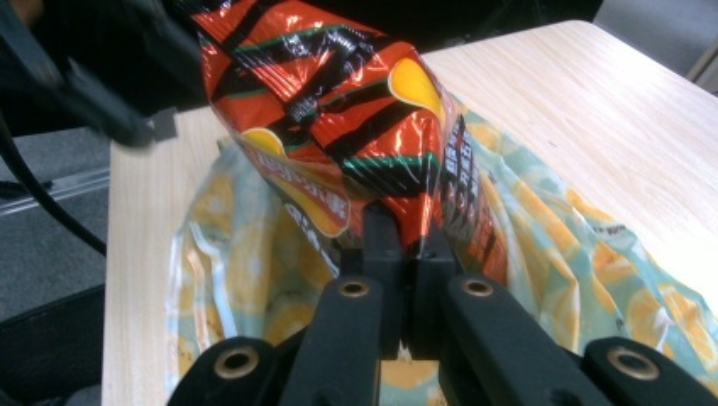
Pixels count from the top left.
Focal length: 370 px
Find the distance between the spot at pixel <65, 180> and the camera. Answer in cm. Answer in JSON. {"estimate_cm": 106.1}
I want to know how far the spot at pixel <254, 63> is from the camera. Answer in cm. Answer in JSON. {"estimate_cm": 11.5}
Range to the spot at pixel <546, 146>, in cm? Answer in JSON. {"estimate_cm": 33.3}
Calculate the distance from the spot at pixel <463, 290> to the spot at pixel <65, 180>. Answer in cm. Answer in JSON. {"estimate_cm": 132.3}
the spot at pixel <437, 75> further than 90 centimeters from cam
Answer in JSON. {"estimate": false}
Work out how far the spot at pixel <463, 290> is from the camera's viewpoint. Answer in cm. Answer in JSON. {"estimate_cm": 6.9}
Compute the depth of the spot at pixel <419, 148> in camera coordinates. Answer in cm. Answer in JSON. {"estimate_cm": 9.7}
